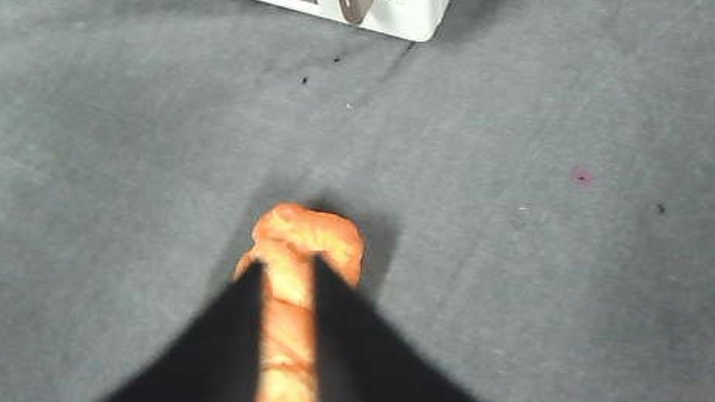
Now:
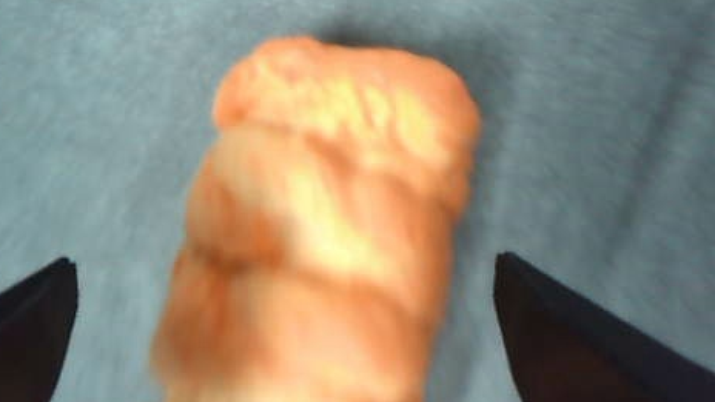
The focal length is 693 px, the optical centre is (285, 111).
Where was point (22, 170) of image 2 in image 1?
[160, 255]
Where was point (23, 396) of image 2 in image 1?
on the gripper
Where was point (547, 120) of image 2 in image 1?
[410, 259]
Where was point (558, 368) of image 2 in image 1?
on the gripper
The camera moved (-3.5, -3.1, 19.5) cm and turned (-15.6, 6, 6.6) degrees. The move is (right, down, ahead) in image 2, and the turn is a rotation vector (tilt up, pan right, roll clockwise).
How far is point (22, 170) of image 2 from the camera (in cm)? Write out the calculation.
Same point in image 1: (160, 255)
Lens distortion: small
With the camera's turn undone = (160, 255) rotated by (15.6, -6, -6.6) degrees = (93, 83)
Disparity in y = 83 - 170 = -87 px
Pixels from centre = 83 - 111 = -28 px
Depth = (focal length × move down - pixels from centre × move ahead) / disparity = (693 × (-3.1) - (-28) × 19.5) / (-87) = (-2148.3 - (-546)) / (-87) = -1602.3 / (-87) = 18.4 cm
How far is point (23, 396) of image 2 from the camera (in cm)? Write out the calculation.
Same point in image 1: it moves with the camera, so can't triangulate
Depth ≈ 10.2 cm
